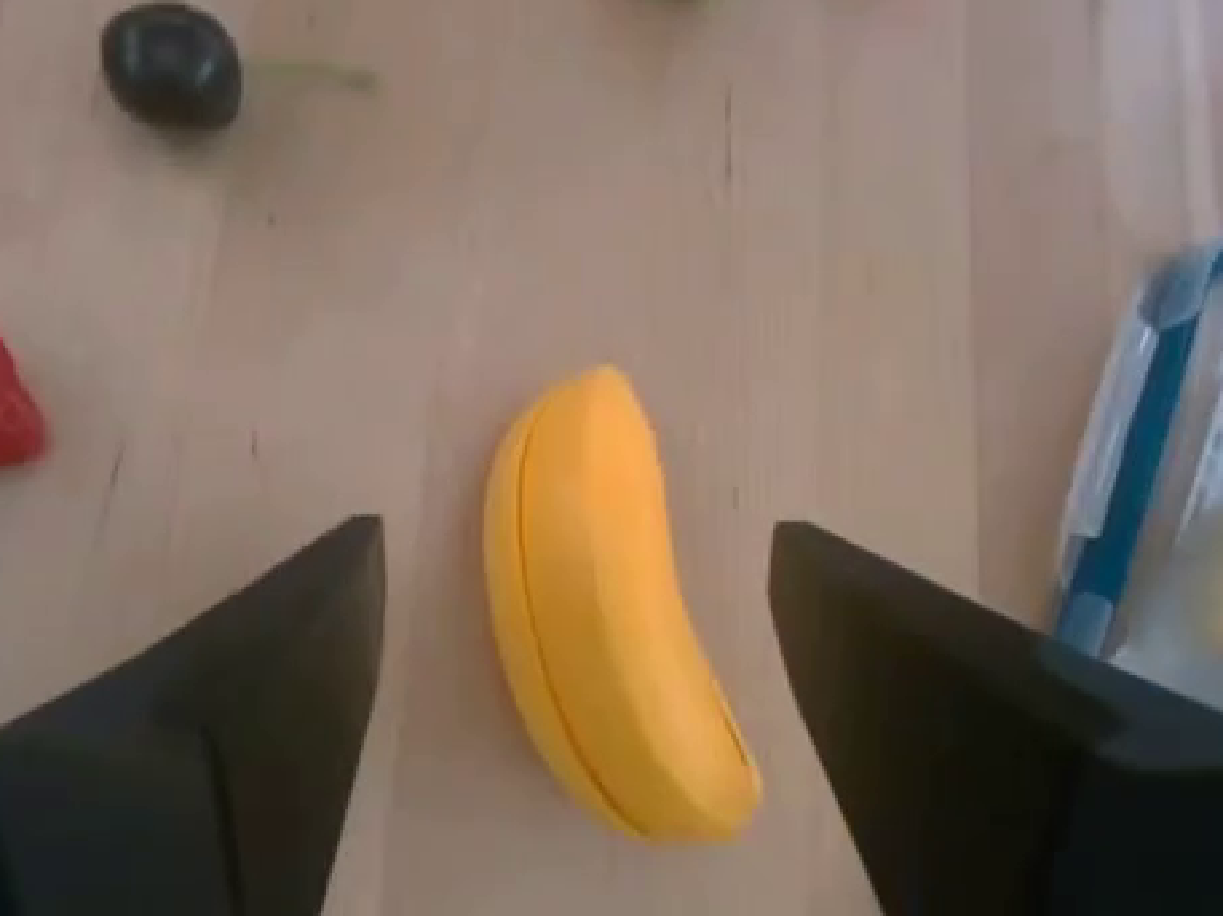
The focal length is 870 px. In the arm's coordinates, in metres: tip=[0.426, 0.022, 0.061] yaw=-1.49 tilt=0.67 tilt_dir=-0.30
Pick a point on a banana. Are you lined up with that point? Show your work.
Banana: at (608, 609)
Where the gripper would land if lowered straight down: (448, 608)
Offset right in the picture ≈ 0.021 m
Offset up in the picture ≈ -0.001 m
Picture right, in the arm's axes = (cos(yaw), sin(yaw)) = (cos(-1.49), sin(-1.49)) = (0.081, -0.997)
Picture up, in the arm's axes = (-sin(yaw), cos(yaw)) = (0.997, 0.081)
Move = offset right · picture right + offset up · picture up = 0.021 · (0.081, -0.997) + (-0.001) · (0.997, 0.081) = (0.001, -0.021) m
Target = tip + move = (0.426, 0.022) + (0.001, -0.021) = (0.427, 0.001) m
Length of the move = √(0.001² + (-0.021)²) = 0.021 m
Lined up (within 0.02 m)? 0.021 ≥ 0.02, so no
